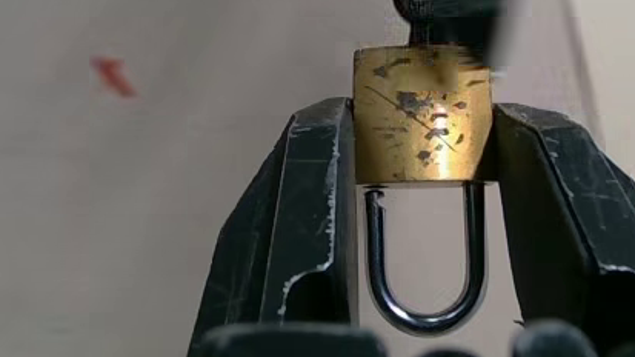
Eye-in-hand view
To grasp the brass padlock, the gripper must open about 2.3 centimeters.
